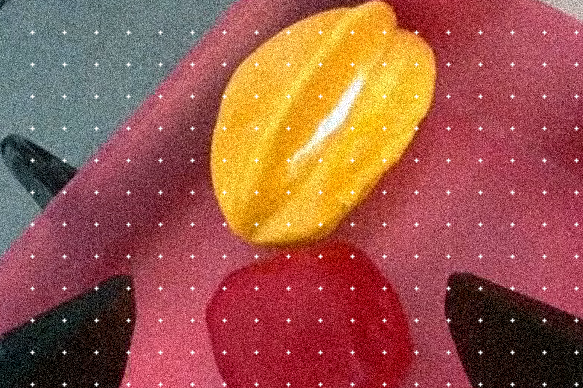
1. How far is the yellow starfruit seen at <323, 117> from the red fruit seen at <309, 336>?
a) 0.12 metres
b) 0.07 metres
b) 0.07 metres
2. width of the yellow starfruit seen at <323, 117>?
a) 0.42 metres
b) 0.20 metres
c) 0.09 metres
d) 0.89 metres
c) 0.09 metres
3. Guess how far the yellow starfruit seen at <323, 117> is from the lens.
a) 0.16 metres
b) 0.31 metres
a) 0.16 metres
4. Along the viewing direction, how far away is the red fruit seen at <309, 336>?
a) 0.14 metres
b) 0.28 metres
a) 0.14 metres
